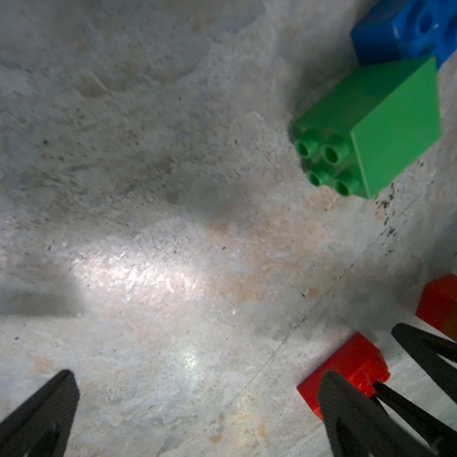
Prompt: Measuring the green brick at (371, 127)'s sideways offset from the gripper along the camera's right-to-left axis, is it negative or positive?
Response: Negative

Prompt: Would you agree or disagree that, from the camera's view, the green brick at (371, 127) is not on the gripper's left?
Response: Agree

